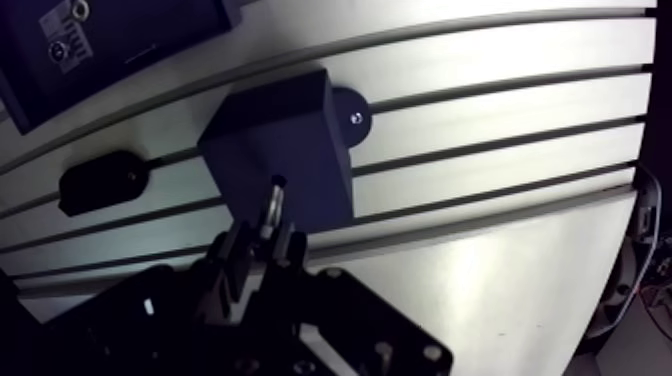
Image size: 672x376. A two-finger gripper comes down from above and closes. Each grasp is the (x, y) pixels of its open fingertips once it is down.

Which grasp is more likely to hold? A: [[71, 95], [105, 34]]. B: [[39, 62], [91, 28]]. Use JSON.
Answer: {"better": "B", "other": "misses"}

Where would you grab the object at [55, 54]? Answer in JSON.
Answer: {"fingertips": [[56, 26], [72, 70]]}

